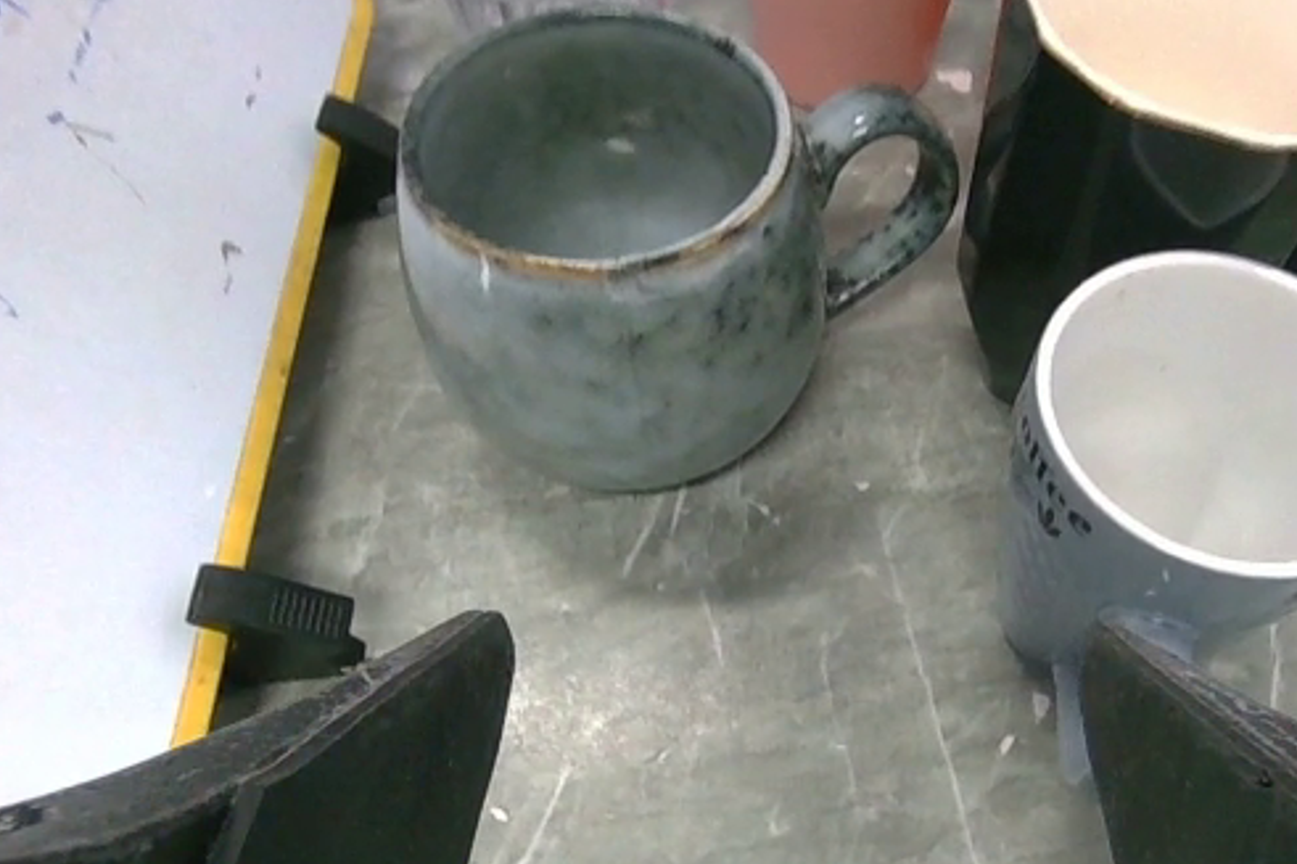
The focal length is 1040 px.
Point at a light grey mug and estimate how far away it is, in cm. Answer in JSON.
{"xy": [1219, 426], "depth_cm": 22.3}
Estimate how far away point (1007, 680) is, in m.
0.25
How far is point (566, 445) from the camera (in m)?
0.22
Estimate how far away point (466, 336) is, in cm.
20.7
